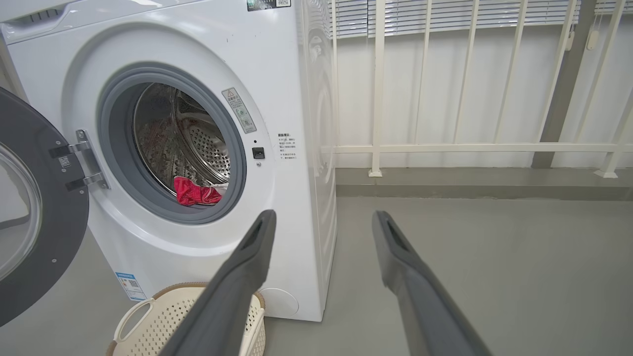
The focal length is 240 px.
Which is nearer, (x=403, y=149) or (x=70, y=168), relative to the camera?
(x=70, y=168)

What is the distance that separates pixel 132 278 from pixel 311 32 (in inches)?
31.22

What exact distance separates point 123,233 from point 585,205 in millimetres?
1838

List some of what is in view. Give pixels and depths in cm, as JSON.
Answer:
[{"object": "washing machine door", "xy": [59, 223], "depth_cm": 49.0}]

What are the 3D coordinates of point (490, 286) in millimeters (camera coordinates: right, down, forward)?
(542, 273, 728)

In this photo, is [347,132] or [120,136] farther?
[347,132]

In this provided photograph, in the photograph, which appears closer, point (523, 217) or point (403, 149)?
point (523, 217)

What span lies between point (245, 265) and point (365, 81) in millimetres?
1454

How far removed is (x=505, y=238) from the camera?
0.935m

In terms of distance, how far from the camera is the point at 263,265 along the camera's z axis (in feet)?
0.294

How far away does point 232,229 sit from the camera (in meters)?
0.571

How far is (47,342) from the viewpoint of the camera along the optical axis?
0.654 meters

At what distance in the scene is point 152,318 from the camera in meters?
0.586

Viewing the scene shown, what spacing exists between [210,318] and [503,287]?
3.040 ft

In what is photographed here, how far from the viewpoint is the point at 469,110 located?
1270mm

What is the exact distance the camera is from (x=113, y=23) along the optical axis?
0.400 metres

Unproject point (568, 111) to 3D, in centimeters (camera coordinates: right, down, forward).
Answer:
(123.3, -41.7, 110.7)

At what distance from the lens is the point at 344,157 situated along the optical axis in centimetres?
156.3
